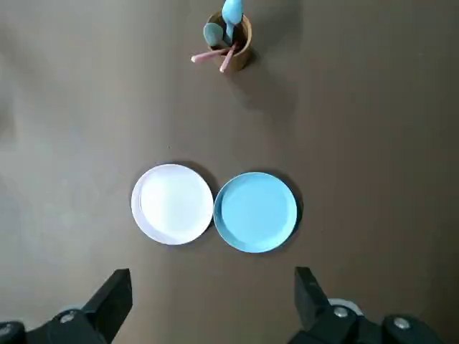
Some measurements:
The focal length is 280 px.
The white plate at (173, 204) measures 7.3 inches across.
